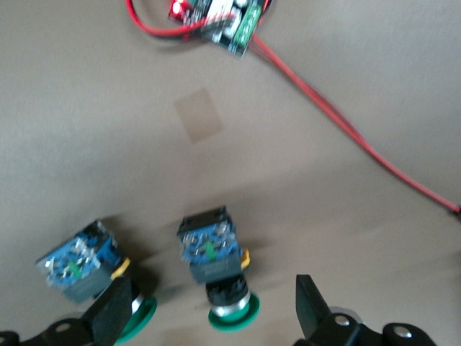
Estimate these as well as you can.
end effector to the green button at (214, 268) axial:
2 centimeters
